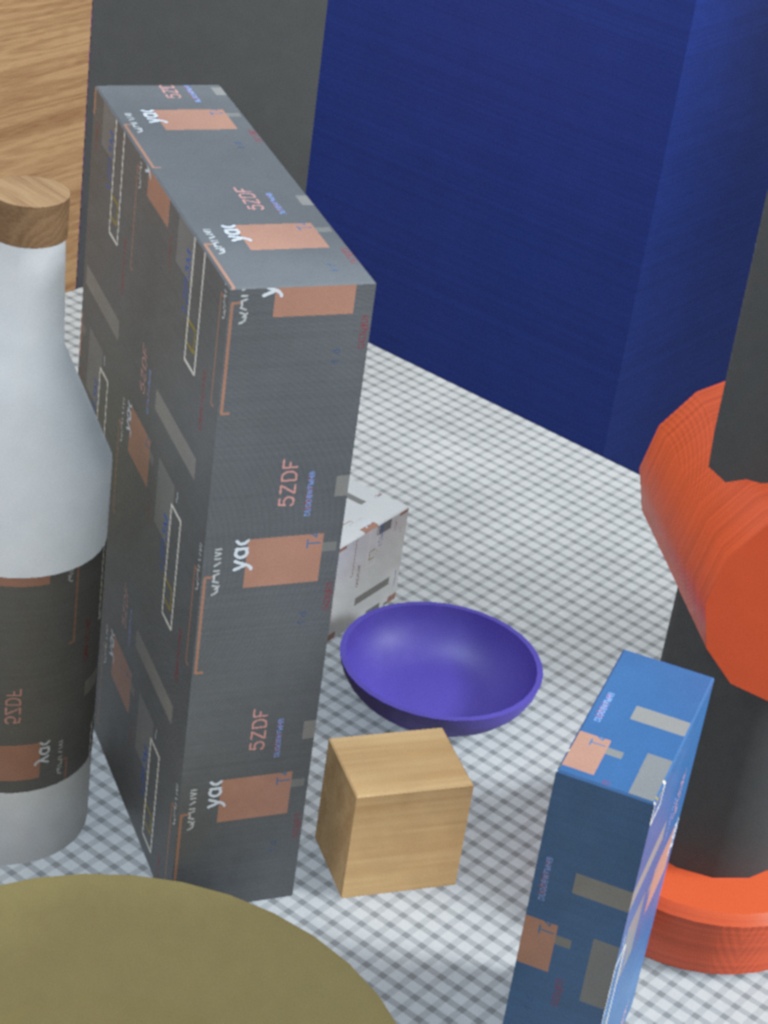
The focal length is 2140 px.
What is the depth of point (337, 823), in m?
0.941
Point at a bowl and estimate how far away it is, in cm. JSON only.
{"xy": [440, 667], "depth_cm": 109.8}
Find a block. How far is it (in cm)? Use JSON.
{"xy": [393, 812], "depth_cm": 92.4}
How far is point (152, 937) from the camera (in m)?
0.887
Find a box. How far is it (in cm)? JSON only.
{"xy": [607, 846], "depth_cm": 76.4}
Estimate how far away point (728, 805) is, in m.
0.912
